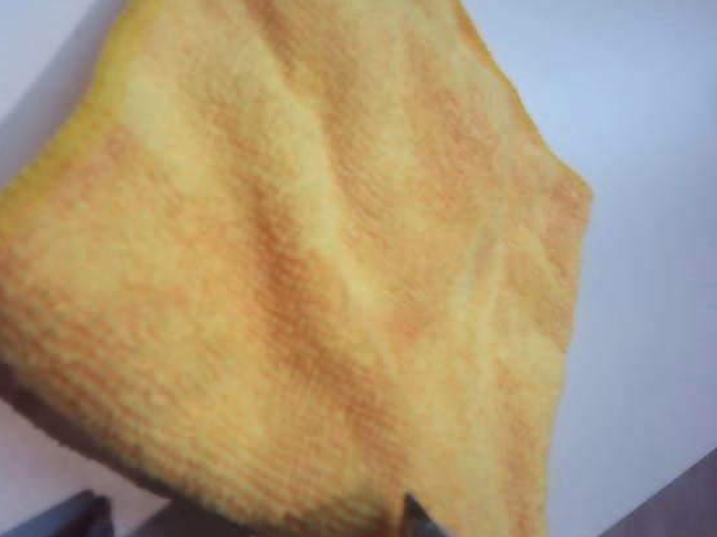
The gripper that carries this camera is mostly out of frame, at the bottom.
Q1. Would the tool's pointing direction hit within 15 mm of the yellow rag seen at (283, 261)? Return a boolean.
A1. false

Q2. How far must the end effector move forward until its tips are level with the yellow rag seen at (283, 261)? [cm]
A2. Counting only the direction the gripper points, the yellow rag seen at (283, 261) is ahead of the jaw tips by 3.6 cm.

